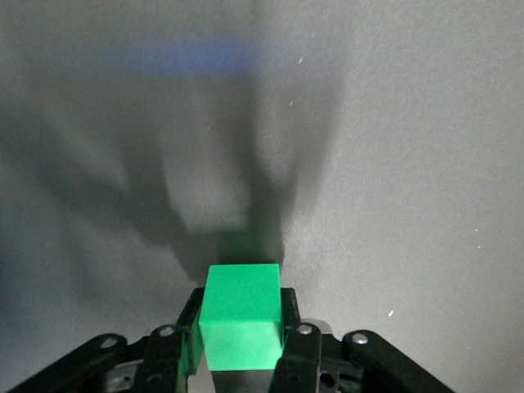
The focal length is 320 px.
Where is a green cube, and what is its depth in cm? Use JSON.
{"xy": [241, 314], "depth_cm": 12.8}
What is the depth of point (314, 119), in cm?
12.6
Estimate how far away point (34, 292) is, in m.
0.168
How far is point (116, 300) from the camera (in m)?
0.174
